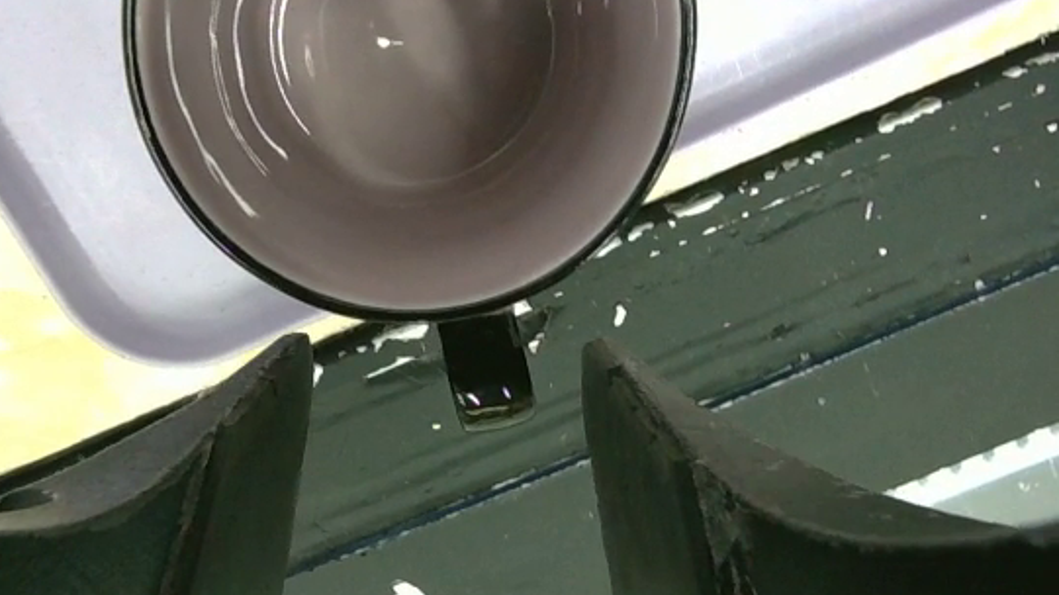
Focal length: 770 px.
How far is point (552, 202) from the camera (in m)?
0.140
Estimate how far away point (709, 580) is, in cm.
7.6
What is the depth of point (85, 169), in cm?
20.3
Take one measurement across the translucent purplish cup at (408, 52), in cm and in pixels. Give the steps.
Physical size ≈ 8.7 cm
Endpoints: (130, 52), (691, 52)
Apparent size = 691 - 130 = 561 px
